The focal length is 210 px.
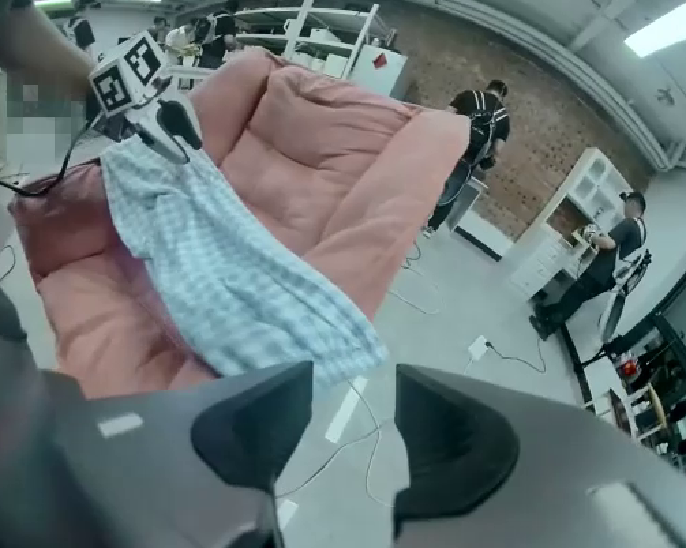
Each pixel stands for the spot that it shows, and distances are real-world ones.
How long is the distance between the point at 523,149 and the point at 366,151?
8.983 feet

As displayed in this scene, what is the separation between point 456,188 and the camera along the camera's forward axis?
61.86 inches

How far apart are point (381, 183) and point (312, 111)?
263 mm

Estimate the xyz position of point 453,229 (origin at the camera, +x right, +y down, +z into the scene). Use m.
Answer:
(1.331, -0.530, 2.239)

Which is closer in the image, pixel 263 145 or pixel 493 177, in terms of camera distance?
pixel 263 145

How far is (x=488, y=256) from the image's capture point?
2.386 meters

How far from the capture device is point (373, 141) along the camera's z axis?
366 millimetres

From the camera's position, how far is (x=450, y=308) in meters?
1.365

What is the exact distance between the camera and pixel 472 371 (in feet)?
3.384

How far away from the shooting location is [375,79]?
1.630m

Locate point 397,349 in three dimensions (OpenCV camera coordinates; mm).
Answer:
(277, 393, 1007)

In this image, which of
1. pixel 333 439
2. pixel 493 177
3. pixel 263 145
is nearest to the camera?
pixel 263 145

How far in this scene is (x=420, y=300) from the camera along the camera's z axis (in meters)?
1.331

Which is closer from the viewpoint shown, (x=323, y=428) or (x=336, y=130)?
(x=336, y=130)

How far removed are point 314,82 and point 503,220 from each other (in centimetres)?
284.7

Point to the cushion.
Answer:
[326, 154]

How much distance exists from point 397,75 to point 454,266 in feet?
6.744

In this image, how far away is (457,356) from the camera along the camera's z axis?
1.082 metres
